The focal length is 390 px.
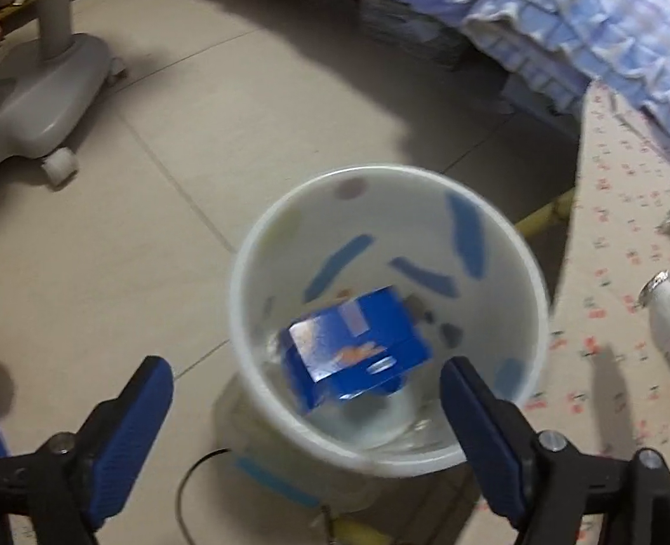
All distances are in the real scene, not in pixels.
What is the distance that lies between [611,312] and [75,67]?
0.862 metres

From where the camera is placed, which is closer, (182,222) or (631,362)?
(631,362)

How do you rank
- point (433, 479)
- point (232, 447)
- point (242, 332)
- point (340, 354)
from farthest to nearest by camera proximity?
point (433, 479) → point (232, 447) → point (340, 354) → point (242, 332)

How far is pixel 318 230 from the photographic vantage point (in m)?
0.272

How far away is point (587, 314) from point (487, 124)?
671 mm

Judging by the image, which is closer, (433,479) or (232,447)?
(232,447)

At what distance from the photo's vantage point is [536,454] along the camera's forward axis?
7.1 centimetres

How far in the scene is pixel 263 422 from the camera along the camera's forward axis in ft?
1.101

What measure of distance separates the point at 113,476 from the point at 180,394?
0.420 meters

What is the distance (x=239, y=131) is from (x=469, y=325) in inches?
21.09

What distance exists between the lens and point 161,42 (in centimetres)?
76.8

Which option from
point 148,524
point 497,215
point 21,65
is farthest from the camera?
point 21,65

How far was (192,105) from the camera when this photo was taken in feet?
2.195

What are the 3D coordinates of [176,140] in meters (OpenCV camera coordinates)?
(-0.279, -0.234, 0.624)

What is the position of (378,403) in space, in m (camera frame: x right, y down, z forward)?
(0.041, 0.121, 0.347)

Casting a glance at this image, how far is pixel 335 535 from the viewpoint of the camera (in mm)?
375

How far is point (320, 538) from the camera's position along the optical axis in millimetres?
392

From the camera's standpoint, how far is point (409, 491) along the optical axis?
43.7 centimetres

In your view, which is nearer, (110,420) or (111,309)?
(110,420)

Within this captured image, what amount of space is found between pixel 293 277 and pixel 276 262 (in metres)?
0.049

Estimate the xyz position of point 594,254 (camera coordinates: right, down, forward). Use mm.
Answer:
(186, -11, 235)

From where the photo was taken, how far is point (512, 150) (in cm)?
73.7

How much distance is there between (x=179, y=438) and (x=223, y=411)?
0.475ft
